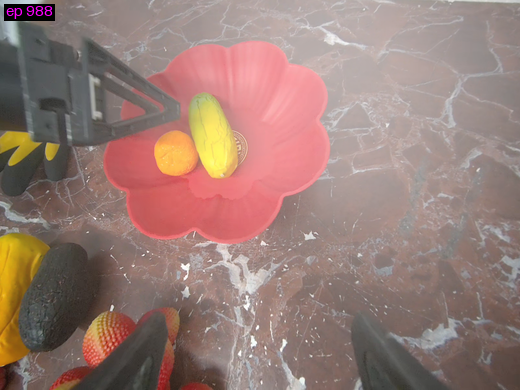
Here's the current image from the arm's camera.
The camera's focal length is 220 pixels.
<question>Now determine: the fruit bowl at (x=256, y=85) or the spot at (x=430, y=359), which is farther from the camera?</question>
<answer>the fruit bowl at (x=256, y=85)</answer>
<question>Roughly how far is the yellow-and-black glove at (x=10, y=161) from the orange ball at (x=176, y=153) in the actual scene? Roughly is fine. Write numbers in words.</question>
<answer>twenty-two centimetres</answer>
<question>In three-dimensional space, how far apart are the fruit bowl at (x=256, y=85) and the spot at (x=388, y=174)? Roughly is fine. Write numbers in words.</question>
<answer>nineteen centimetres</answer>
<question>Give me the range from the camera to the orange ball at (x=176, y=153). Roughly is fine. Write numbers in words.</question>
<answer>twenty-five centimetres</answer>
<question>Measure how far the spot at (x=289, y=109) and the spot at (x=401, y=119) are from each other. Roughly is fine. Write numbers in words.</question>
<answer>fourteen centimetres</answer>
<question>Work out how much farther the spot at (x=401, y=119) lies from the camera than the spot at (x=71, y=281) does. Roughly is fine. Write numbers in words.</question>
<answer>seven centimetres</answer>
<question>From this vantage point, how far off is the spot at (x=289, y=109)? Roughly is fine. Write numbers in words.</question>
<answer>twenty-eight centimetres</answer>
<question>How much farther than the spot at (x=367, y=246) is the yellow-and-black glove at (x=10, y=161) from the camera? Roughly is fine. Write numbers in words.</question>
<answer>four centimetres</answer>
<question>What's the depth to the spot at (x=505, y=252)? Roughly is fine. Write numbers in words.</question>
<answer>twenty-one centimetres</answer>
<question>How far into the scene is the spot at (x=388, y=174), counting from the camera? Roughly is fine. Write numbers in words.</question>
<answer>twenty-five centimetres</answer>
